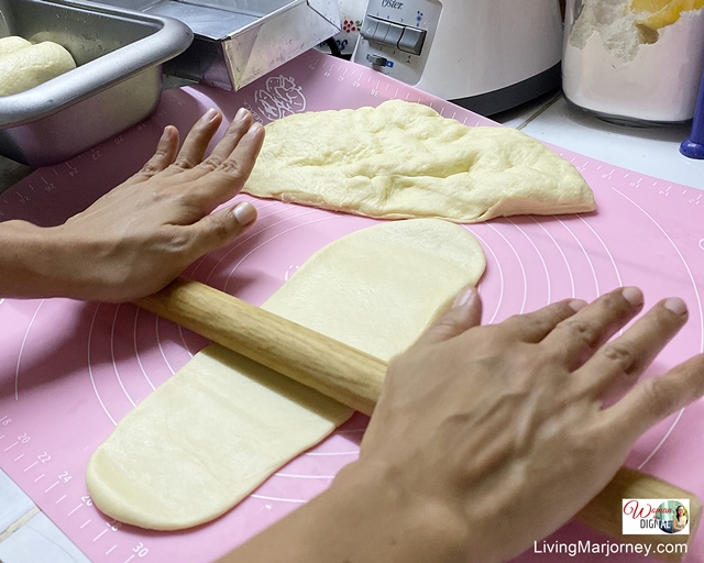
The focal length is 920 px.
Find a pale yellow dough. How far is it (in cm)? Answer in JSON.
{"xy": [264, 404], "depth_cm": 48.3}
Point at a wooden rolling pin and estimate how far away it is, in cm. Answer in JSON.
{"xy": [364, 384], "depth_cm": 44.9}
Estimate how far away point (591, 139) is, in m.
0.677
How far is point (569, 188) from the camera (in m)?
0.588
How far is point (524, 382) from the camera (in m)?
0.399
